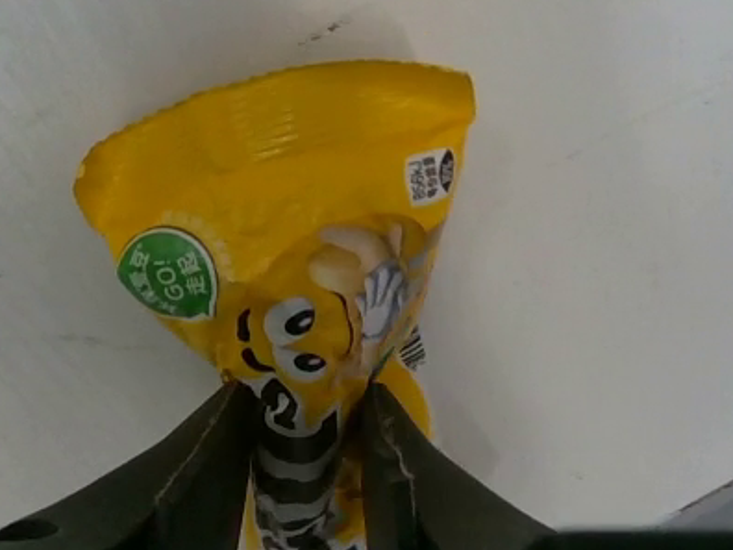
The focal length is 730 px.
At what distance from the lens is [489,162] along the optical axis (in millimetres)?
147

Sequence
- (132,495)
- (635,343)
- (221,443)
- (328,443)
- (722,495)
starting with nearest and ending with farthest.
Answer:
(132,495)
(221,443)
(328,443)
(635,343)
(722,495)

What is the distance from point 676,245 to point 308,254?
99 millimetres

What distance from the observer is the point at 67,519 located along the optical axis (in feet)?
0.239

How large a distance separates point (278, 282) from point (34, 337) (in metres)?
0.055

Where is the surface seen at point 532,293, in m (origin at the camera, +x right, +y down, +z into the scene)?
(0.037, 0.004, 0.165)

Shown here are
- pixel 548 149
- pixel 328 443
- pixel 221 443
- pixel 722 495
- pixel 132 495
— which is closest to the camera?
pixel 132 495

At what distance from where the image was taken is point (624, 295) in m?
0.173

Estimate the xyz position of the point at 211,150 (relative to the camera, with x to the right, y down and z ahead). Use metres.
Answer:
(-0.024, -0.019, 0.111)

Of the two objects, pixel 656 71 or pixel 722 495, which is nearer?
pixel 656 71

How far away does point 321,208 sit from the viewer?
0.373 feet

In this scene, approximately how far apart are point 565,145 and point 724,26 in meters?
0.039

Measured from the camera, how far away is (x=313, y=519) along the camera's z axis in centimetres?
13.7

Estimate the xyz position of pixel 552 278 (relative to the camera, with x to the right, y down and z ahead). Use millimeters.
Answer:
(42, 1, 165)

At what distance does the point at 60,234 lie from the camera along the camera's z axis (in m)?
0.128

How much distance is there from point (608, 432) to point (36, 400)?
0.465 feet

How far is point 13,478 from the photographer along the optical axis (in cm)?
14.7

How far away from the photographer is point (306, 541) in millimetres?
139

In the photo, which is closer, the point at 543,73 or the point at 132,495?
the point at 132,495

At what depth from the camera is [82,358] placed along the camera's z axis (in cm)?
14.0

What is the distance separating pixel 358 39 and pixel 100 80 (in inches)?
1.74

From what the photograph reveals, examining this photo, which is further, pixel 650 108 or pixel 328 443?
pixel 650 108

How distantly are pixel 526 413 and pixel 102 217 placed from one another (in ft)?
0.379
